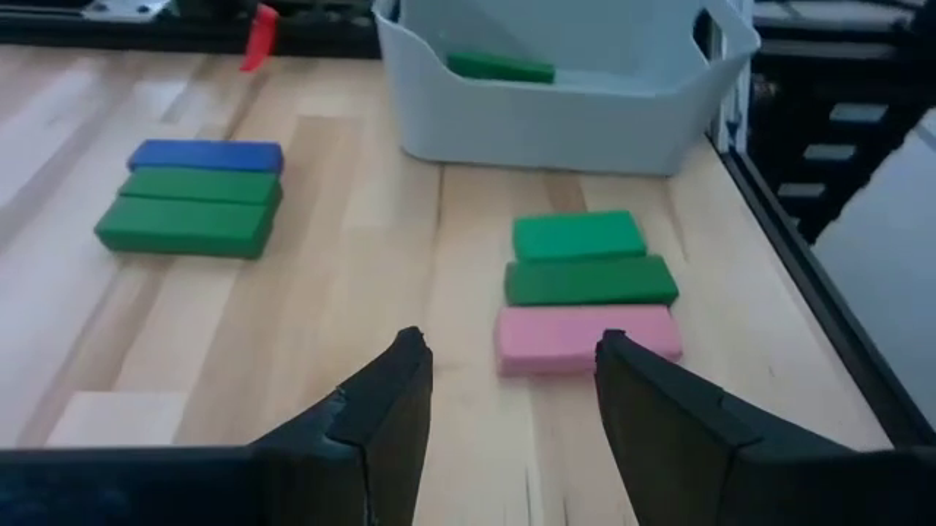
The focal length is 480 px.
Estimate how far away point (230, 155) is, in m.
0.259
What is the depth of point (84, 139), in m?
0.284
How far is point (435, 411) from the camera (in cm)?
18.3
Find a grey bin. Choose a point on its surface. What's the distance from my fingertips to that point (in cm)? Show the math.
Where the fingertips would meet: at (516, 350), depth: about 11.0 cm
Grey bin: at (571, 117), depth: about 25.4 cm
Forward = object depth - fingertip depth = 25.4 - 11.0 = 14.4 cm
Right of the fingertips: about 4.3 cm
Down from the fingertips: about -10.0 cm
Straight-line distance = sqrt(forward^2 + right^2 + down^2) = sqrt(14.4^2 + 4.3^2 + (-10.0)^2) = 18.1 cm
